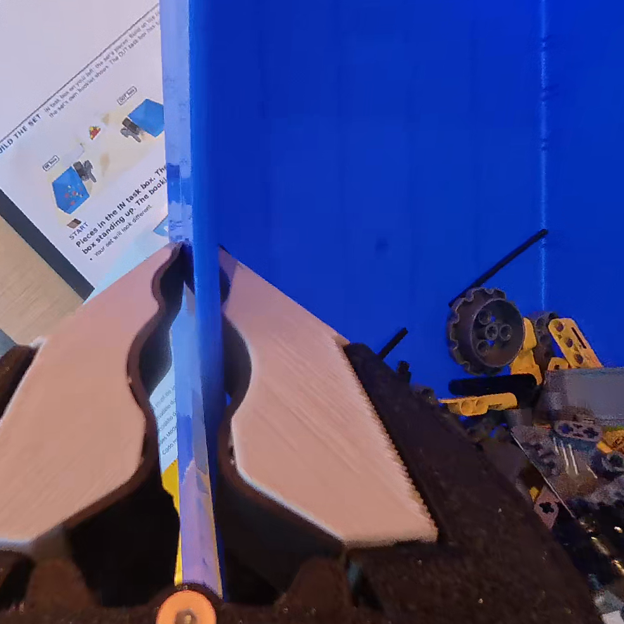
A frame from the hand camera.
Operator: The spot at pixel (278,264) or the spot at pixel (427,258): which one is nearer the camera?
Robot: the spot at pixel (278,264)
Operator: How far back from the lens is the spot at pixel (341,63)? Use centimetres.
Robot: approx. 21.2cm
Operator: what depth is the spot at pixel (303,581) at
Use centimetres.
Robot: approx. 6.1cm
Operator: Any idea how far the spot at pixel (303,581) is from the spot at pixel (244,28)? Use centimetres.
Robot: approx. 19.2cm
Operator: please estimate depth for the spot at pixel (327,101)
Use centimetres.
Robot: approx. 21.0cm
Operator: Give an estimate of the distance between the spot at pixel (114,467) and the spot at pixel (327,101). Use centimetres.
Robot: approx. 18.1cm
Operator: How much more distant from the viewpoint is the spot at pixel (244,28) than the spot at pixel (114,467)? Use centimetres.
Robot: approx. 12.3cm
